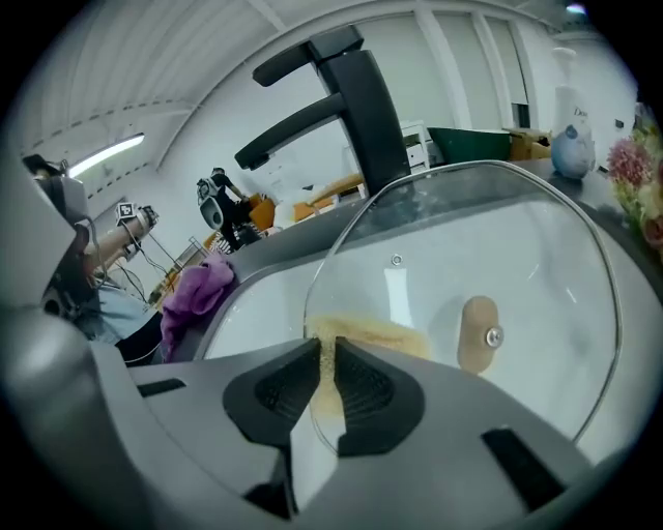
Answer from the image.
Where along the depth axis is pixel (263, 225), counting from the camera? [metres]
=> 2.466 metres
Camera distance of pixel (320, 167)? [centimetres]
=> 225.6 centimetres
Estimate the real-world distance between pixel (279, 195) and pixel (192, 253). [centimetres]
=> 264.8 centimetres
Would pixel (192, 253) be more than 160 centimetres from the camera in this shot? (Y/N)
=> Y
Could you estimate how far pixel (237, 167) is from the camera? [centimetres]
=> 231.3 centimetres
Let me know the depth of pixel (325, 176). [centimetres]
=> 234.7 centimetres
